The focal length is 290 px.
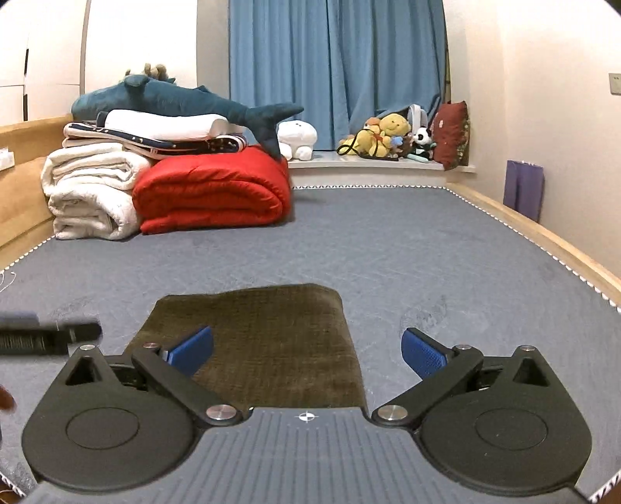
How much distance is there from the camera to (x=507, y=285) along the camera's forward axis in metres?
0.543

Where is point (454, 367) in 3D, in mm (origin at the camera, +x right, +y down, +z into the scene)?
(44, 31, 76)

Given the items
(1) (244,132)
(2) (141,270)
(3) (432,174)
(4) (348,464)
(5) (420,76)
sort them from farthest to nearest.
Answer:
(5) (420,76), (3) (432,174), (1) (244,132), (2) (141,270), (4) (348,464)

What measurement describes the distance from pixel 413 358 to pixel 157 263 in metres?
0.796

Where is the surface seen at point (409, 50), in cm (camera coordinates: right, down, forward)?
(70.6, -152.4, 156.9)

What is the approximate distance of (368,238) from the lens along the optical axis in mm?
832

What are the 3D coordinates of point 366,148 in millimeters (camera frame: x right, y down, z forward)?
(313, -652, 1523)

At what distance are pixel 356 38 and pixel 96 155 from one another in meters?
1.815

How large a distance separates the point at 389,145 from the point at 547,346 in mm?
1389

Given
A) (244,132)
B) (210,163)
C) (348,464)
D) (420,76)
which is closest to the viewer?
(348,464)

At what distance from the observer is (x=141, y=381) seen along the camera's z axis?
0.251 feet

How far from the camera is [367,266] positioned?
674 mm

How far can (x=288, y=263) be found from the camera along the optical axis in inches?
27.81

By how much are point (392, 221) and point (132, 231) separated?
996mm

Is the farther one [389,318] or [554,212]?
[554,212]

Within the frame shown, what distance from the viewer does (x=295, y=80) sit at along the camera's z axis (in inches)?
68.93

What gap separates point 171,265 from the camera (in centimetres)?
72.8

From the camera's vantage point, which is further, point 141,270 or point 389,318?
point 141,270

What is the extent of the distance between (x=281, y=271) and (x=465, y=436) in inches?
25.03

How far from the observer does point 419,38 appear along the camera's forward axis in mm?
1538

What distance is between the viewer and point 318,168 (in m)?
1.436

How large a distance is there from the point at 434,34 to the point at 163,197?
2096 mm

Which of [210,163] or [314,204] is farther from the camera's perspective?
[314,204]
